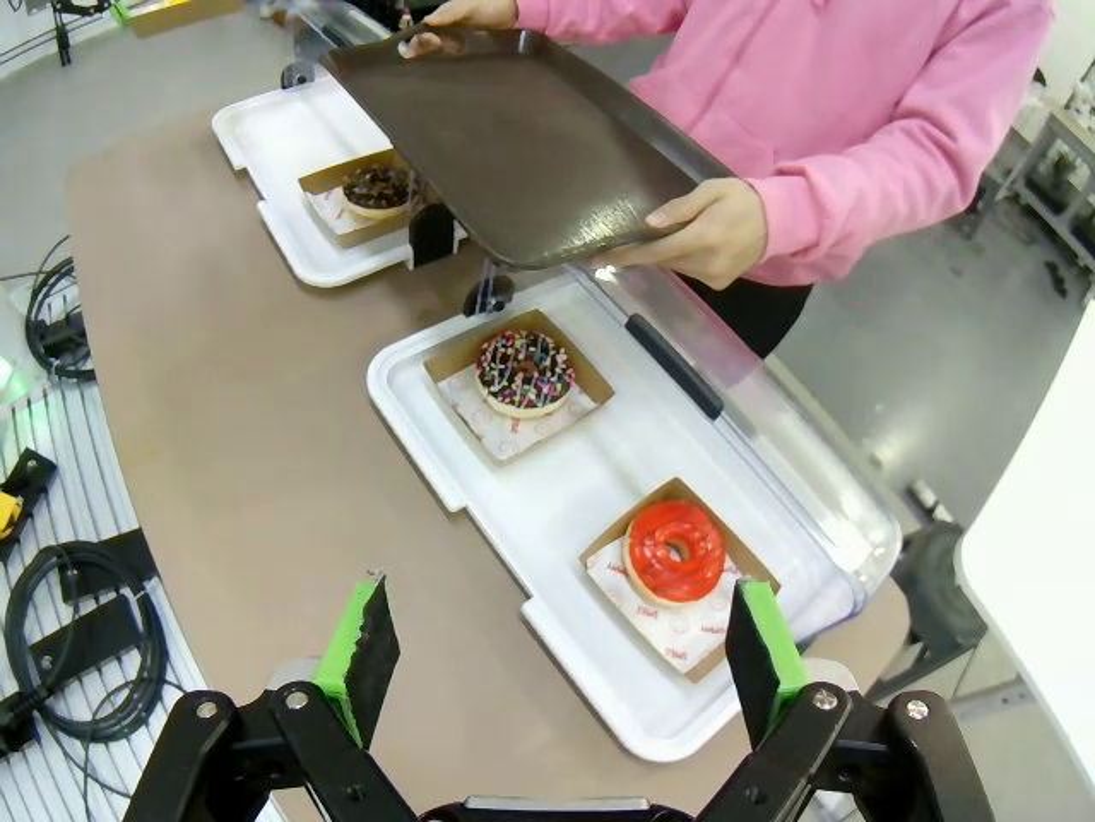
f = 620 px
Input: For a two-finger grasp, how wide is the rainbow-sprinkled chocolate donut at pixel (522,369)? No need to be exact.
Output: about 94 millimeters
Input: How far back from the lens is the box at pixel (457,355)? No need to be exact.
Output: about 603 millimeters
